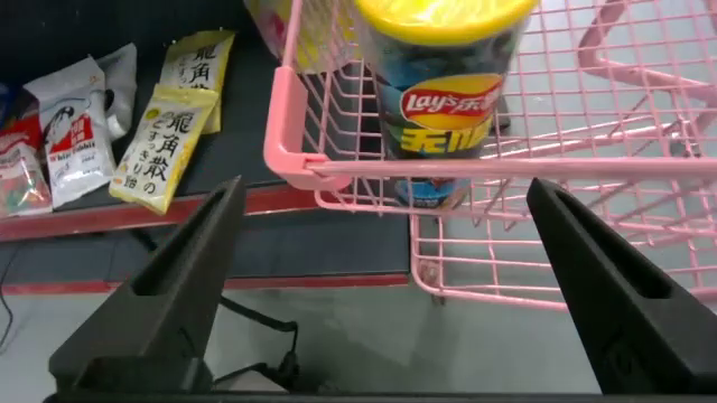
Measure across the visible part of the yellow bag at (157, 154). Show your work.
True size ≈ 18.9 cm
Opposite edges: (136, 201), (188, 89)
Size in the image = sqrt((188 - 136)^2 + (201 - 89)^2) = 123 px
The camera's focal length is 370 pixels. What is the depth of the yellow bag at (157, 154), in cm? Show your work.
Depth = focal length * true size / size in the image = 370 * 18.9 / 123 = 56.9 cm
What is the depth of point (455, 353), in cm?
83.4
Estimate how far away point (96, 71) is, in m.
0.597
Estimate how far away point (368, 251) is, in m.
0.833
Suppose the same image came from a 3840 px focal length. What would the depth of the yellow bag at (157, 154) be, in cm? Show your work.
Depth = focal length * true size / size in the image = 3840 * 18.9 / 123 = 590.0 cm
